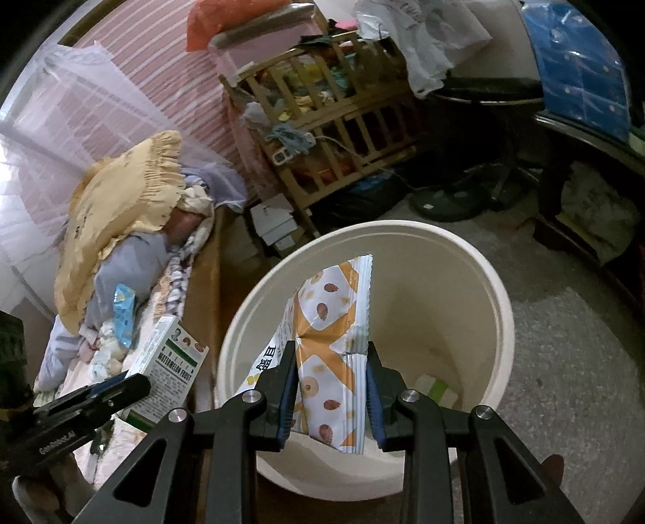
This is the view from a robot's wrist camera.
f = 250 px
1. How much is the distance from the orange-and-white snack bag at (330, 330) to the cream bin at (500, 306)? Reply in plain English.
Looks like 129mm.
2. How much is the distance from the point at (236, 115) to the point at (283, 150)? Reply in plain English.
Looks like 710mm.
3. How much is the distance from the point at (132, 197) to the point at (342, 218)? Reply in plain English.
Looks like 858mm.
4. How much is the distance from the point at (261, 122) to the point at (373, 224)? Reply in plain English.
Looks like 735mm.
